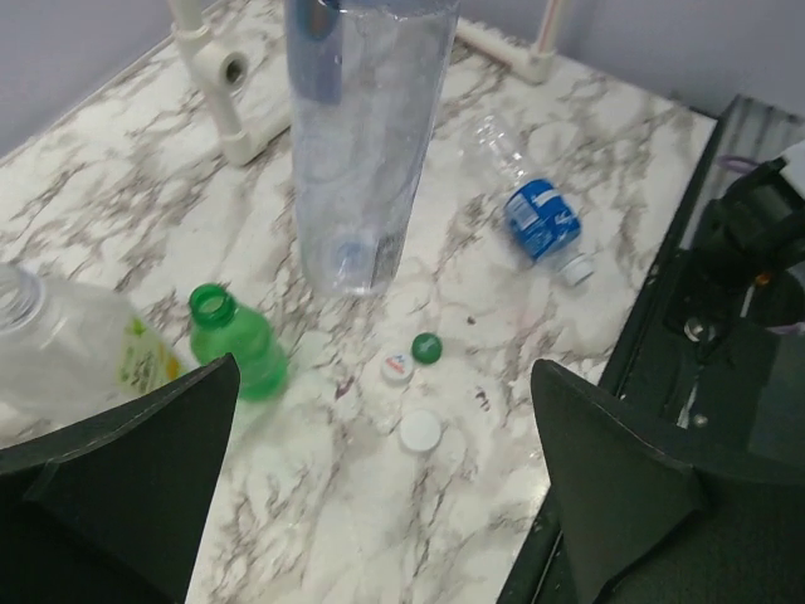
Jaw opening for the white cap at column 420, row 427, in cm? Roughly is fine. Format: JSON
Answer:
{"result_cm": 4}
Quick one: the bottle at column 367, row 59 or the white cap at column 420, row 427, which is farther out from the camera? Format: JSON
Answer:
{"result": "white cap"}
